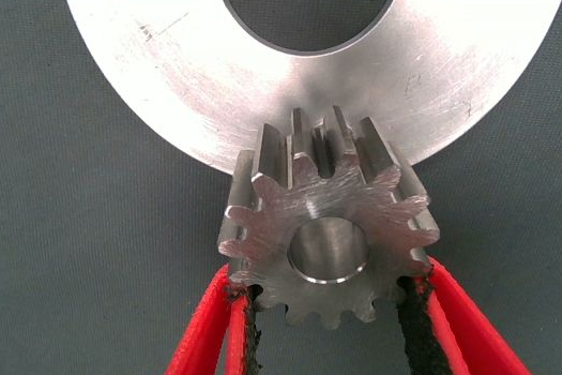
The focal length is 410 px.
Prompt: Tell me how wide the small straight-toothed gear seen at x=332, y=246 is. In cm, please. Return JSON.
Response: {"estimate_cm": 3.7}

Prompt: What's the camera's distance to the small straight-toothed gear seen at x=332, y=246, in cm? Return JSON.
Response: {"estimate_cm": 8.2}

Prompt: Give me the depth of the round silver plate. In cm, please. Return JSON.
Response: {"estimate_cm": 11.0}

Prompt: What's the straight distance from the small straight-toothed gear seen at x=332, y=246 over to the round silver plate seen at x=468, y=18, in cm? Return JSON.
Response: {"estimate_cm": 7.3}

